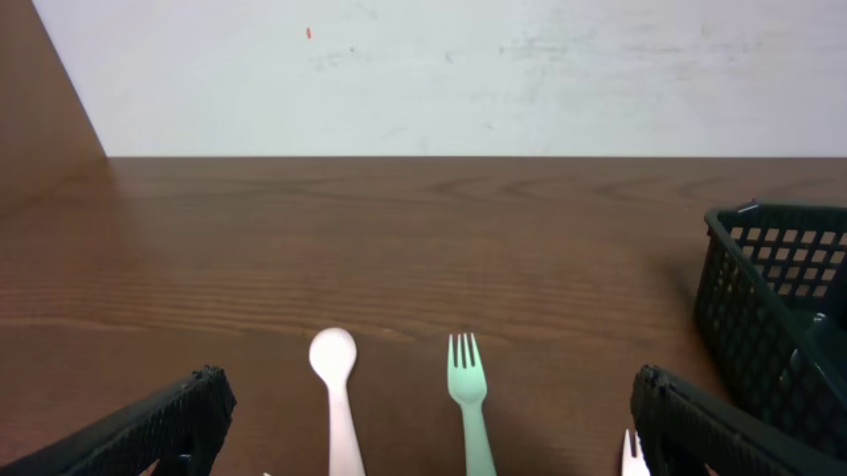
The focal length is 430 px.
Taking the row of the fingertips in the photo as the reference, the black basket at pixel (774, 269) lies above it.
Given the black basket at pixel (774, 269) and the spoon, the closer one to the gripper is the spoon.
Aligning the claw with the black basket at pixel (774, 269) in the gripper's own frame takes 267 millimeters to the right and 92 millimeters down.
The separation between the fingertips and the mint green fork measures 206 millimeters.
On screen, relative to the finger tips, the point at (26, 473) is lower.
